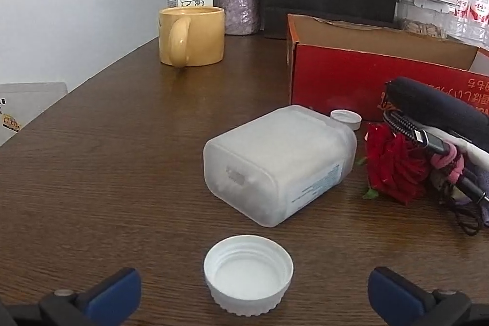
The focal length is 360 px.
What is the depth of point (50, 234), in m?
0.19
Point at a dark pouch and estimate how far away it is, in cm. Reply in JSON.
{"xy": [459, 117], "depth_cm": 22.6}
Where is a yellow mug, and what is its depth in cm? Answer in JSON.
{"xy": [190, 35], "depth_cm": 44.6}
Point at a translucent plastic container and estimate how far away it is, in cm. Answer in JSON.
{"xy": [280, 161], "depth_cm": 20.2}
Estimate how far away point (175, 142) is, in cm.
28.9
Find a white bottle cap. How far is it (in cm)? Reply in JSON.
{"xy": [248, 275], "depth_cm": 16.4}
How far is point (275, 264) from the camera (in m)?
0.17
